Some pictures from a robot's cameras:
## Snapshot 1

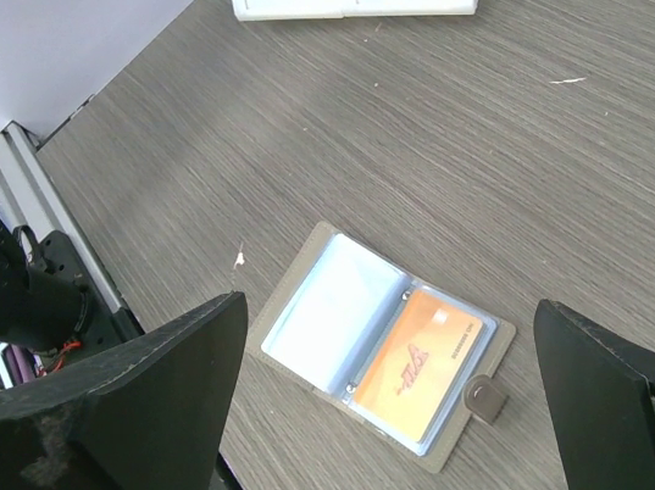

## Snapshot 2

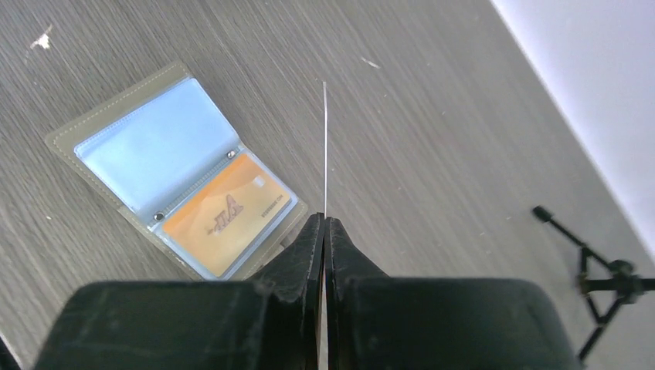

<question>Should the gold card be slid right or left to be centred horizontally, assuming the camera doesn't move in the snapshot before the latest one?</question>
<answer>Left.</answer>
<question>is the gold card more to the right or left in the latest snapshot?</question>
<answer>Left.</answer>
